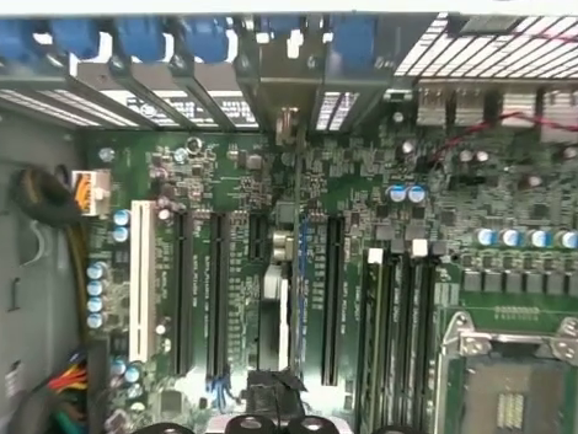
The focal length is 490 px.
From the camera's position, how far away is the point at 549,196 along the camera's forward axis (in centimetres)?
25.7

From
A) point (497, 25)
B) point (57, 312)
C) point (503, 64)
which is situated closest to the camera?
point (497, 25)

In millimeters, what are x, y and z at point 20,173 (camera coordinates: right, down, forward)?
(-117, -19, 203)

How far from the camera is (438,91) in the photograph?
0.238 metres

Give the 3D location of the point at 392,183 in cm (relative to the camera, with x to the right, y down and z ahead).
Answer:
(5.4, -1.7, 25.8)

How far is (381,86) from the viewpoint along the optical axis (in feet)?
0.499

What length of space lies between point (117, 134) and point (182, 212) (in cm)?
5.6

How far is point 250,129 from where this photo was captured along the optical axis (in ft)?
0.825

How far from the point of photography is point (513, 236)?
251 mm

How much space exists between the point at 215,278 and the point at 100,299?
0.064 metres

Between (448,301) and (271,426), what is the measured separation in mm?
173

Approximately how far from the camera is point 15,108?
0.638ft

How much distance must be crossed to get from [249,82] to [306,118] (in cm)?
6.0

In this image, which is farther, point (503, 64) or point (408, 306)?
point (408, 306)

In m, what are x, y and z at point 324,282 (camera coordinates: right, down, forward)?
(0.018, 0.035, 0.258)

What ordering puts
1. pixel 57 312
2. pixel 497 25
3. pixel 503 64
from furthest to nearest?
pixel 57 312, pixel 503 64, pixel 497 25

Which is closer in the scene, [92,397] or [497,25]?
[497,25]

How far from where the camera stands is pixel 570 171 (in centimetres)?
25.7

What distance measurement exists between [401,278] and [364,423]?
0.081 metres

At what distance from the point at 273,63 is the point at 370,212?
0.418 feet

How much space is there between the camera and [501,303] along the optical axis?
10.15 inches

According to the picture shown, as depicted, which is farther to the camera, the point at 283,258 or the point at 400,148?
the point at 400,148

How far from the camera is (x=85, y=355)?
241 mm
